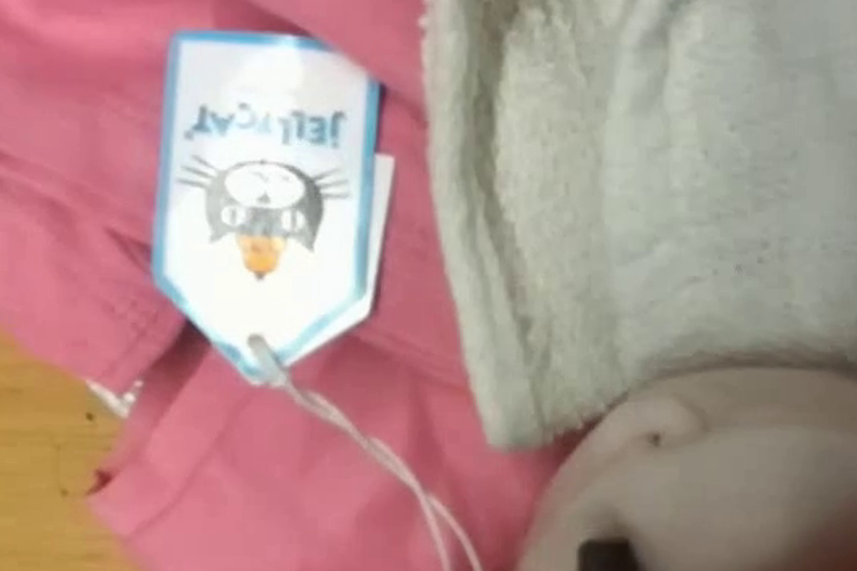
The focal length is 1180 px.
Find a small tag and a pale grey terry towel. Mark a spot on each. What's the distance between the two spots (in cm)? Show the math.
Small tag: at (275, 179), depth ≈ 17.8 cm
Pale grey terry towel: at (791, 70), depth ≈ 16.3 cm
Offset in the image plane ≈ 7.6 cm
Depth offset = 17.8 - 16.3 = 1.5 cm
Total distance = √(offset in the image plane² + depth offset²) = √(7.6² + 1.5²) = 7.7 cm
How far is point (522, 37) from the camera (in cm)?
16.7
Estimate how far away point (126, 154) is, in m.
0.188
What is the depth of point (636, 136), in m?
0.166
